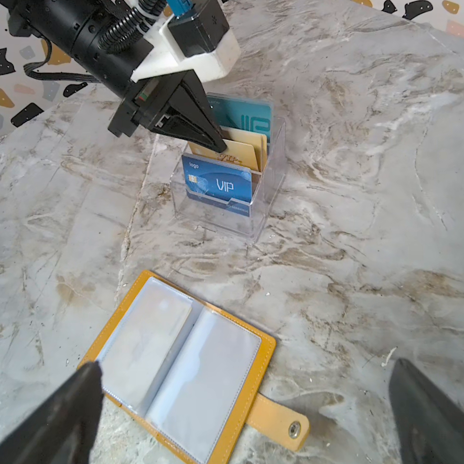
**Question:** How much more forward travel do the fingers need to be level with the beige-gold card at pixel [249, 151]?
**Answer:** 26.3 cm

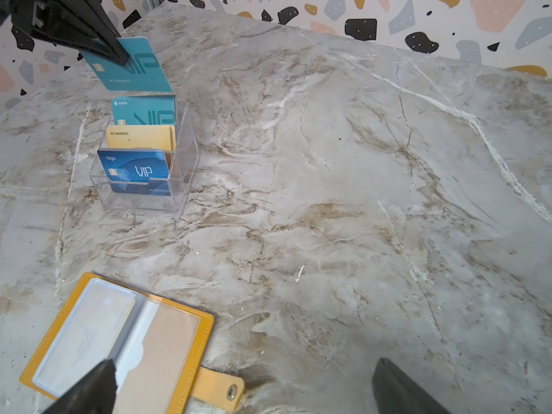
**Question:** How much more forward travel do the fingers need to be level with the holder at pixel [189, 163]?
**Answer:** 26.9 cm

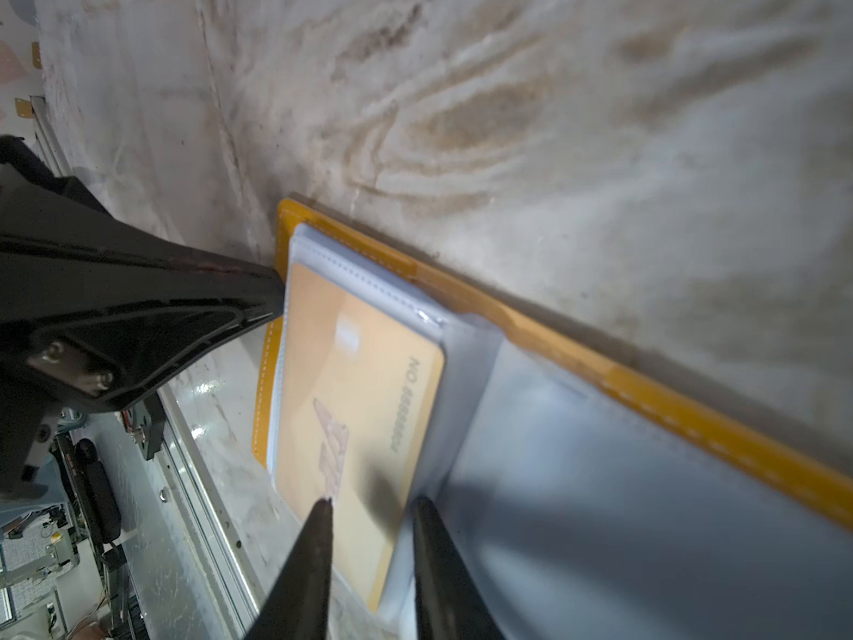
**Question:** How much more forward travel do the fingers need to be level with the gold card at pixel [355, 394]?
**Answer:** 1.3 cm

